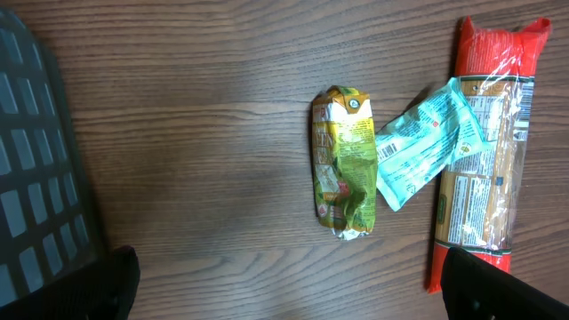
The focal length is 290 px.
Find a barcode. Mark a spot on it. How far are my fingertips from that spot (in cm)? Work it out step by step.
Where the fingertips would meet: pixel (283, 263), depth ≈ 9.5 cm
Barcode: pixel (528, 85), depth ≈ 28.6 cm
Forward = object depth - fingertip depth = 28.6 - 9.5 = 19.1 cm
Right of the fingertips ≈ 24.4 cm
Down from the fingertips ≈ -10.9 cm
Straight-line distance = sqrt(forward^2 + right^2 + down^2) = sqrt(19.1^2 + 24.4^2 + (-10.9)^2) = 32.8 cm
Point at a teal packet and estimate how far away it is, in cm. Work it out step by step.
Location: (433, 136)
Edge pixels: (404, 113), (442, 169)
Apparent size = sqrt((442 - 404)^2 + (169 - 113)^2) = 68 px
Real size ≈ 6.9 cm
Distance = focal length * real size / apparent size = 290 * 6.9 / 68 = 29.4 cm
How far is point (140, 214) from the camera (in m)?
0.294
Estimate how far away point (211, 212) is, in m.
0.304
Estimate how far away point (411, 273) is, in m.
0.346
